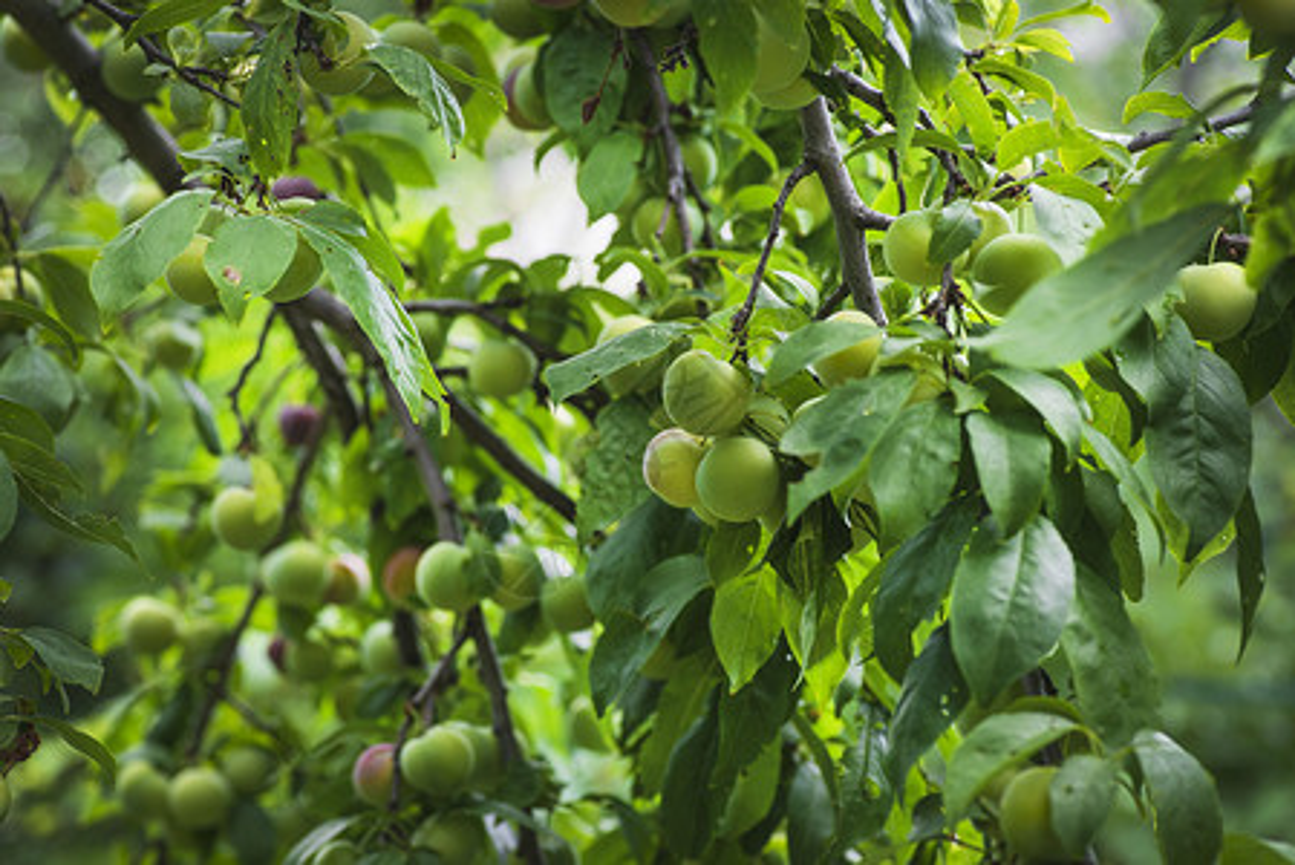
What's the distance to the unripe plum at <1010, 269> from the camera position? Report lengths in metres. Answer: The unripe plum at <1010, 269> sits about 0.656 m away.
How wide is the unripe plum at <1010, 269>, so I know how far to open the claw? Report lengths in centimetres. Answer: roughly 3.0 cm
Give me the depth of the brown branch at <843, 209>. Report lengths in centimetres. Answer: Looks like 74.5 cm.
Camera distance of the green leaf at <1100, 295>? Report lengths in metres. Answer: Estimated at 0.554 m.
